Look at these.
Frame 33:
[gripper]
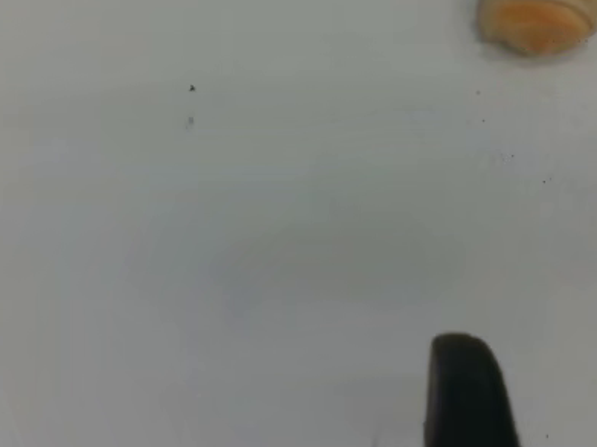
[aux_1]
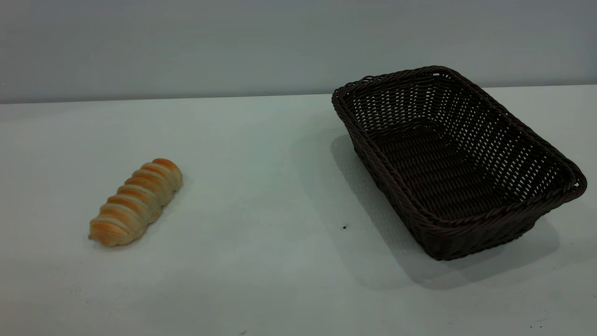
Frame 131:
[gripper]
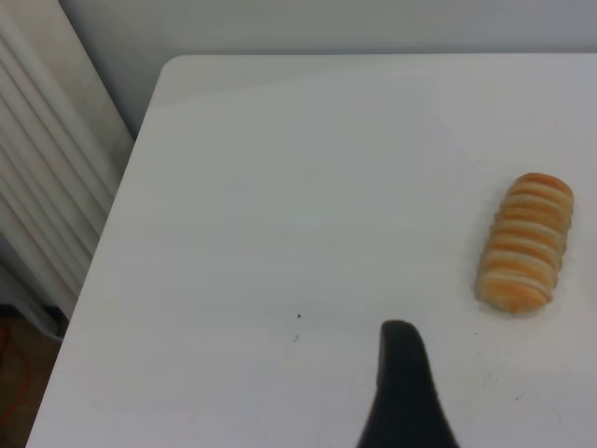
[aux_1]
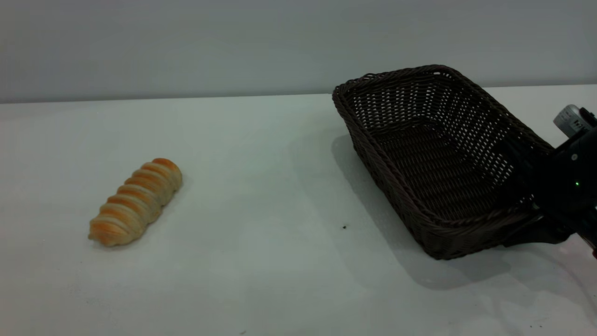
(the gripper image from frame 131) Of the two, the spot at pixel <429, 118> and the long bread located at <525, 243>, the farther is the spot at pixel <429, 118>.
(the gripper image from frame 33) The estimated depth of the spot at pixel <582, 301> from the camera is 44.8 cm.
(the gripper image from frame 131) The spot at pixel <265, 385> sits 49.2 cm from the camera.
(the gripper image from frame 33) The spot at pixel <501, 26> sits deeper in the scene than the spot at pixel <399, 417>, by 38.9 cm.
